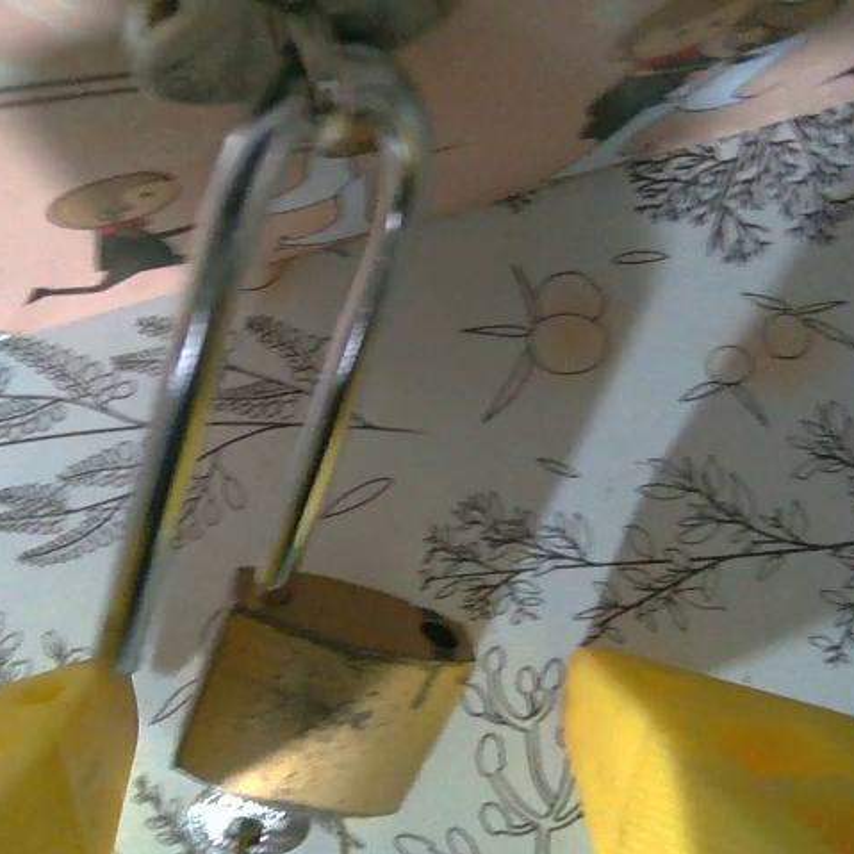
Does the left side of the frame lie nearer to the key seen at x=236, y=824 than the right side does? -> Yes
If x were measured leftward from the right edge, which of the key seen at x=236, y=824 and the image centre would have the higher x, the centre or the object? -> The object
